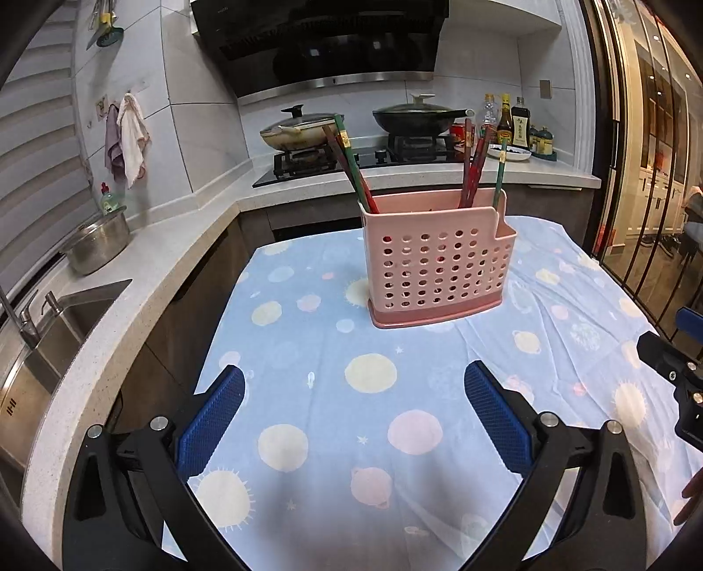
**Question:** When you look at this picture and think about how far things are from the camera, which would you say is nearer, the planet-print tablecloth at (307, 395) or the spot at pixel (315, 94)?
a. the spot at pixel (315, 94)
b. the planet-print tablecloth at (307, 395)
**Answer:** b.

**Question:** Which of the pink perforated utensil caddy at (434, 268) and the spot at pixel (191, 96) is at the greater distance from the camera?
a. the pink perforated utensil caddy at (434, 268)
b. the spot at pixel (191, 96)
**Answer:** b.

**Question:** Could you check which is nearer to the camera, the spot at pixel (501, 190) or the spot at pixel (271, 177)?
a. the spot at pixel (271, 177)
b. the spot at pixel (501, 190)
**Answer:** b.

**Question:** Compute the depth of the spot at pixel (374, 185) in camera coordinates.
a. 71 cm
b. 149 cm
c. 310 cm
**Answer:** a.

